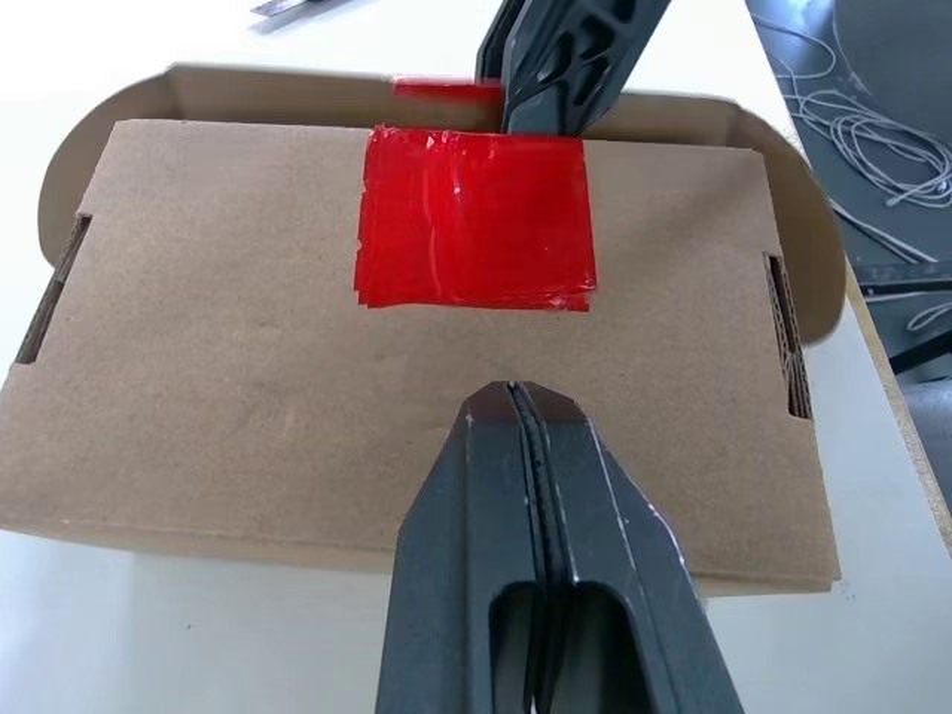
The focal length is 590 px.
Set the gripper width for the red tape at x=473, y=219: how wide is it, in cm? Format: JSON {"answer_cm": 4.6}
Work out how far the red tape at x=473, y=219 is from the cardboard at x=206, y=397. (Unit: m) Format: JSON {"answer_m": 0.060}
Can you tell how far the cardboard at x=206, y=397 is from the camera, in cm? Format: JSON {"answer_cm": 10.2}
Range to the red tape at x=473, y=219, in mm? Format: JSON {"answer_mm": 118}
